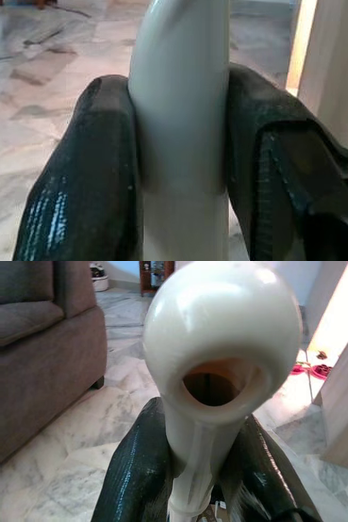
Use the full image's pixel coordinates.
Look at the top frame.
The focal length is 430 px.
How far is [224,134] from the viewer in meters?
0.087

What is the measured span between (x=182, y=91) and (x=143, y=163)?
0.058ft

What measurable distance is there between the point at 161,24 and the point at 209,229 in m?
0.047

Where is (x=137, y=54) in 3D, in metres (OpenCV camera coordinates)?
(-0.007, -0.014, 0.079)

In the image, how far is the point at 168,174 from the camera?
8.7 centimetres

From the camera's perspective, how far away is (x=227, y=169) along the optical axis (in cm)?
9.1

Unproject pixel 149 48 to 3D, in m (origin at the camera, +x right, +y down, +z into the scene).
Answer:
(-0.004, -0.015, 0.076)

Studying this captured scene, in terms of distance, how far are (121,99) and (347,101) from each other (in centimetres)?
61.2

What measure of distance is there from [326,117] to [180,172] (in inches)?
24.20

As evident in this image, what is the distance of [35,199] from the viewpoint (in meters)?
0.063

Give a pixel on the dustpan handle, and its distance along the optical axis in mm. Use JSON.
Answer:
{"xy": [185, 117], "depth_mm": 81}

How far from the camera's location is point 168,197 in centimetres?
9.0

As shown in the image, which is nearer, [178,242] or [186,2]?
[186,2]

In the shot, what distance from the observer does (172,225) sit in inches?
3.70

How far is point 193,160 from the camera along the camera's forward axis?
0.085 m

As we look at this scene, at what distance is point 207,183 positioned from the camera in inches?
3.54

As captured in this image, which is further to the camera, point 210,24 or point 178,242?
point 178,242
